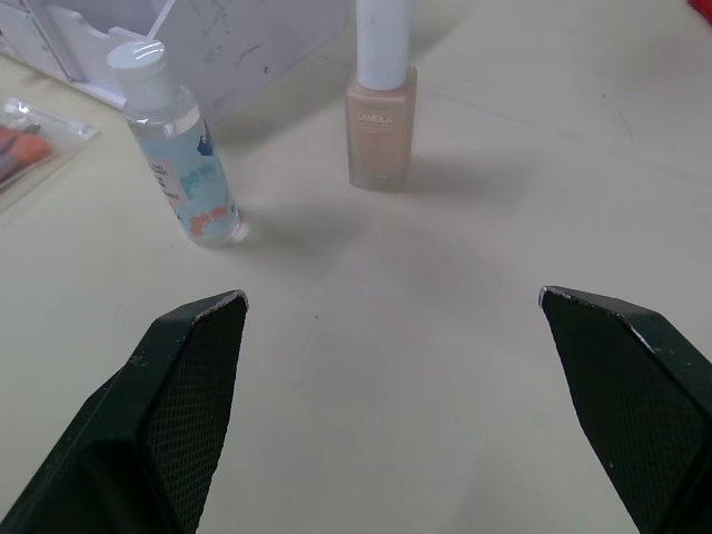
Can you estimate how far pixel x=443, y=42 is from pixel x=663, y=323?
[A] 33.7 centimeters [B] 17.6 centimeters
A
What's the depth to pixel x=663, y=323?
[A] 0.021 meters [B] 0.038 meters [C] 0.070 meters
C
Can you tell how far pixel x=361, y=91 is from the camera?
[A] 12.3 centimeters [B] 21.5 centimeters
B
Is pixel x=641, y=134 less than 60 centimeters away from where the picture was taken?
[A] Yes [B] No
A
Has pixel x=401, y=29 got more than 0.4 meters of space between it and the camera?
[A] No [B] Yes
A
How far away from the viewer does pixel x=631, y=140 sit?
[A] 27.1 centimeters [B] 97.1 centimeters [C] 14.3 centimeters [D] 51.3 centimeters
A
